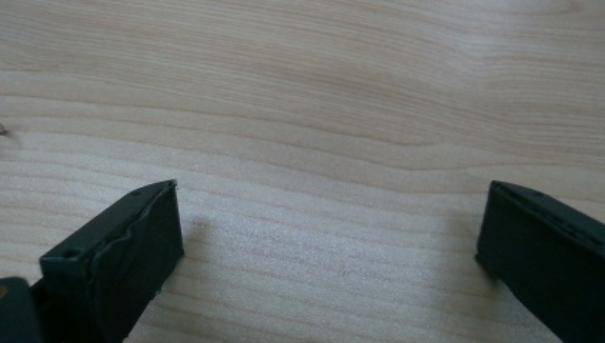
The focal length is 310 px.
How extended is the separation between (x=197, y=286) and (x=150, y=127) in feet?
0.205

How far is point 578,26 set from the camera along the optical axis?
0.478 ft

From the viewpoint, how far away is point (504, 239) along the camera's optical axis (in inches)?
2.99

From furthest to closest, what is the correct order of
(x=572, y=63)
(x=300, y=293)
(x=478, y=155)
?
(x=572, y=63), (x=478, y=155), (x=300, y=293)

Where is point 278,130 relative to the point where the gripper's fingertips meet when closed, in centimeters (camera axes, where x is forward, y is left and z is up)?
(0.4, 1.7, 2.4)

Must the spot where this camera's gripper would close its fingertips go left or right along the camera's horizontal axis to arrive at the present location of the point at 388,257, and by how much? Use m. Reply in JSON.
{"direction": "right", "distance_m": 0.018}

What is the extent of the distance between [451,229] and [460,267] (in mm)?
12

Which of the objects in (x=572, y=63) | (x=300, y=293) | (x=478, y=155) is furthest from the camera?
(x=572, y=63)

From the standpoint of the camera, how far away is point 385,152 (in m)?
0.112

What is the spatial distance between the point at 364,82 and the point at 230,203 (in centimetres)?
7.3

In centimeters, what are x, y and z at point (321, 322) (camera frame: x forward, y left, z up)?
(8.6, -0.6, -4.2)

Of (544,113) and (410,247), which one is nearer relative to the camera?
(410,247)

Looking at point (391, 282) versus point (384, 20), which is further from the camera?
point (384, 20)

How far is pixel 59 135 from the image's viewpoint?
0.377ft

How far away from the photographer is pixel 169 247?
0.079 m

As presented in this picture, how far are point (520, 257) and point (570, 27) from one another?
0.449 ft

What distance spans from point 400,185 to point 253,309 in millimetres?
62

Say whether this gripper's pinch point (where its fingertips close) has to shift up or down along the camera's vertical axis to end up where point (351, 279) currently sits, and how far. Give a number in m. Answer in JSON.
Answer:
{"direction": "down", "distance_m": 0.023}

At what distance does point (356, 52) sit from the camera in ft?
0.448

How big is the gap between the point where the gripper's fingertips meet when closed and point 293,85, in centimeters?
4.8

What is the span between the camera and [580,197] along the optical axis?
10.5cm

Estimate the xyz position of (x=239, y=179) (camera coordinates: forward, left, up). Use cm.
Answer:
(10.7, 2.1, -0.2)

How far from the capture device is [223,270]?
9.3 cm

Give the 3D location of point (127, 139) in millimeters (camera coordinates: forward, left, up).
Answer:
(114, 64, 12)

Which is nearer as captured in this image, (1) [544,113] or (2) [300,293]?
(2) [300,293]

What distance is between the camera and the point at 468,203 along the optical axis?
10.3cm

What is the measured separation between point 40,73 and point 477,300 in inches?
7.21
